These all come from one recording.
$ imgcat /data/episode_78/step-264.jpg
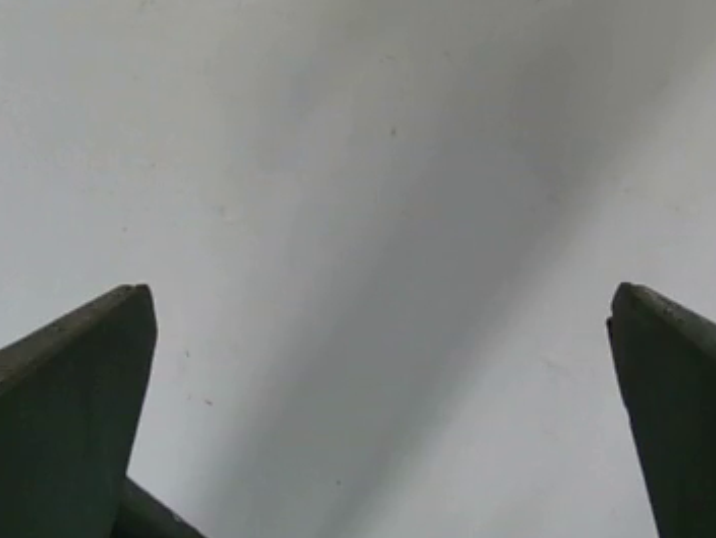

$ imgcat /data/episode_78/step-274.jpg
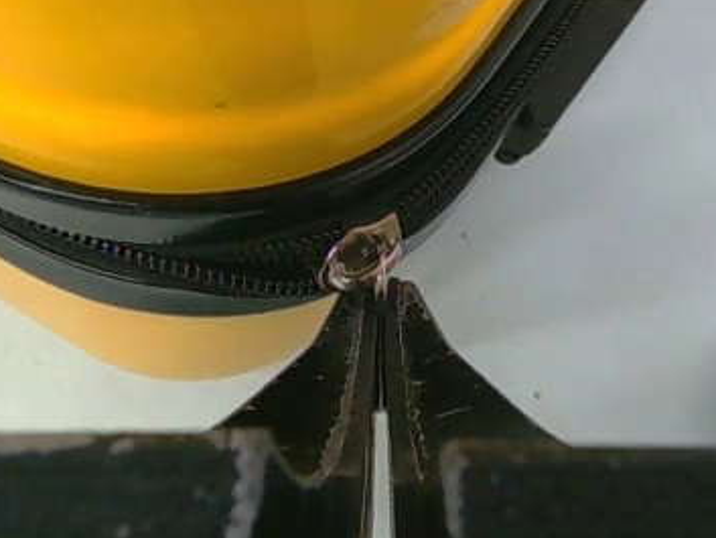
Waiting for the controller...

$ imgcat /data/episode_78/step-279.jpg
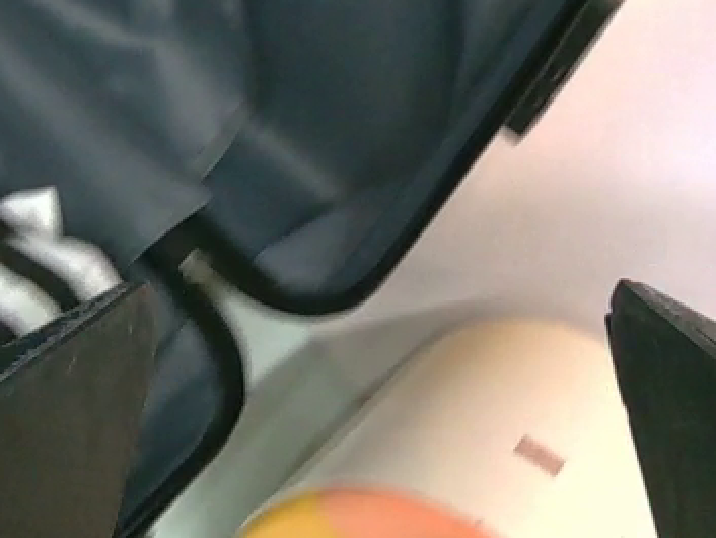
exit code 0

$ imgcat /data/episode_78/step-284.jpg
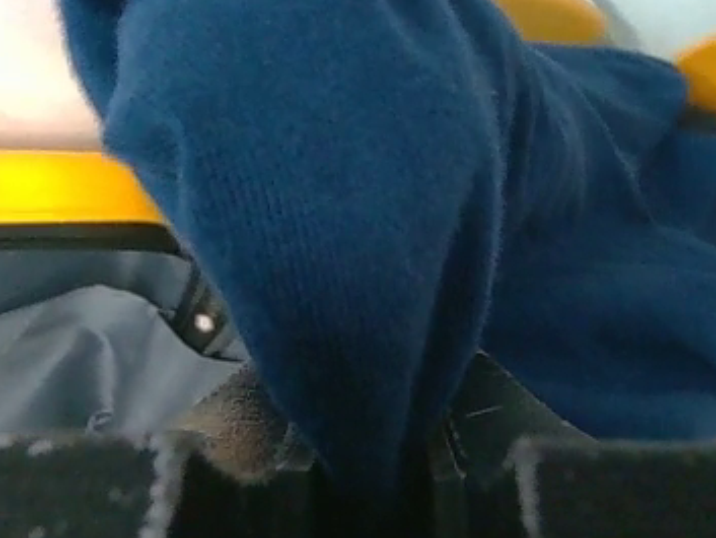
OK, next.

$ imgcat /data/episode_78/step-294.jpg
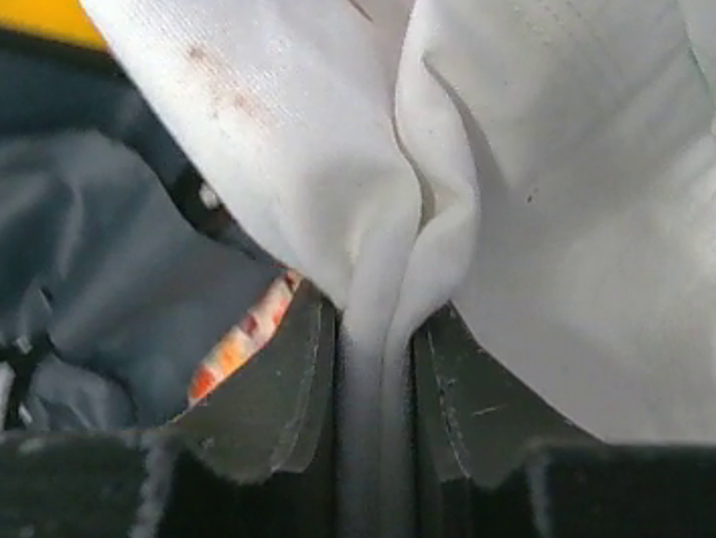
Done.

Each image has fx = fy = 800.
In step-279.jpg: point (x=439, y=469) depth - 36 cm
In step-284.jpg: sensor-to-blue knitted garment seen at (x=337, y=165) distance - 9 cm
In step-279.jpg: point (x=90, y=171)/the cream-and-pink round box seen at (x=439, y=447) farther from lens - point (x=90, y=171)
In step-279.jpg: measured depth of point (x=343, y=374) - 63 cm
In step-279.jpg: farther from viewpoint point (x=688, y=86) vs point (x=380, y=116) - point (x=380, y=116)
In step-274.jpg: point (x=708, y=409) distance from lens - 28 cm
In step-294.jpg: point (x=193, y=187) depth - 53 cm
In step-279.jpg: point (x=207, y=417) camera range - 44 cm
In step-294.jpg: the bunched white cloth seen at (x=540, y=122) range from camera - 15 cm
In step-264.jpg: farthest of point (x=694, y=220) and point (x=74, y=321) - point (x=694, y=220)
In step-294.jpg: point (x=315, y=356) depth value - 11 cm
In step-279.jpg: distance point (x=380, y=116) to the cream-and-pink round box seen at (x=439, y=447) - 19 cm
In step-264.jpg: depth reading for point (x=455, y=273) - 36 cm
